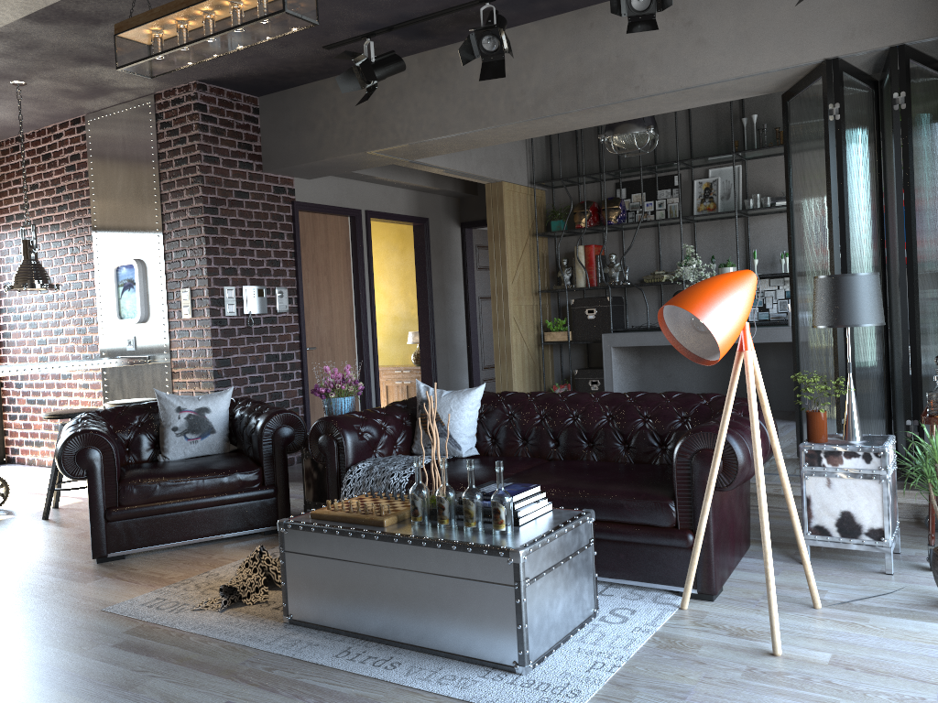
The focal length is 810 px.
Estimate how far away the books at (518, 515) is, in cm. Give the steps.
Edges: (484, 515), (552, 508)
Real span: about 29.4 cm
Span in the image = sqrt((552 - 484)^2 + (515 - 508)^2) = 68 px
Distance from the camera = focal length * real span / span in the image = 810 * 29.4 / 68 = 350.2 cm
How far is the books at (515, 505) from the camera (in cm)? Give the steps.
Edges: (486, 506), (545, 498)
Real span: about 25.7 cm
Span in the image = sqrt((545 - 486)^2 + (506 - 498)^2) = 60 px
Distance from the camera = focal length * real span / span in the image = 810 * 25.7 / 60 = 346.9 cm
